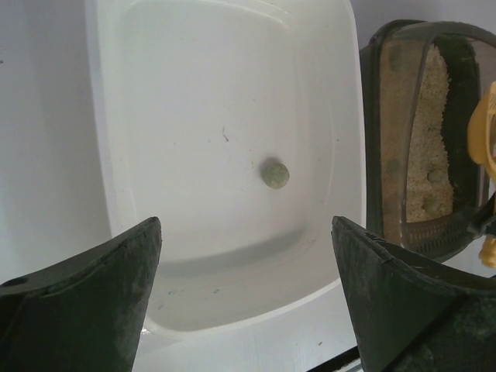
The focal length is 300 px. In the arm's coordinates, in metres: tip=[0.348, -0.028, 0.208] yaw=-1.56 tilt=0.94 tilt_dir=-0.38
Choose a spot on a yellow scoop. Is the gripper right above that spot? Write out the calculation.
Yellow scoop: at (481, 133)
Going straight down, the gripper lands at: (163, 199)
Gap right in the image ≈ 0.350 m
Gap up in the image ≈ 0.073 m
Image right, in the arm's axes = (cos(yaw), sin(yaw)) = (cos(-1.56), sin(-1.56)) = (0.011, -1.000)
Image up, in the arm's axes = (-sin(yaw), cos(yaw)) = (1.000, 0.011)
Move = gap right × image right + gap up × image up = 0.350 × (0.011, -1.000) + 0.073 × (1.000, 0.011) = (0.077, -0.349) m
New position = tip + move = (0.348, -0.028) + (0.077, -0.349) = (0.425, -0.377) m
Length of the move = √(0.077² + (-0.349)²) = 0.357 m
Lined up (within 0.02 m)? 0.357 ≥ 0.02, so no
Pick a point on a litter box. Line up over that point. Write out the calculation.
Litter box: at (211, 89)
Going straight down, the gripper lands at: (163, 199)
Gap right in the image ≈ 0.054 m
Gap up in the image ≈ 0.122 m
Image right, in the arm's axes = (cos(yaw), sin(yaw)) = (cos(-1.56), sin(-1.56)) = (0.011, -1.000)
Image up, in the arm's axes = (-sin(yaw), cos(yaw)) = (1.000, 0.011)
Move = gap right × image right + gap up × image up = 0.054 × (0.011, -1.000) + 0.122 × (1.000, 0.011) = (0.123, -0.053) m
New position = tip + move = (0.348, -0.028) + (0.123, -0.053) = (0.471, -0.081) m
Length of the move = √(0.123² + (-0.053)²) = 0.134 m
Lined up already (within 0.02 m)? 0.134 ≥ 0.02, so no
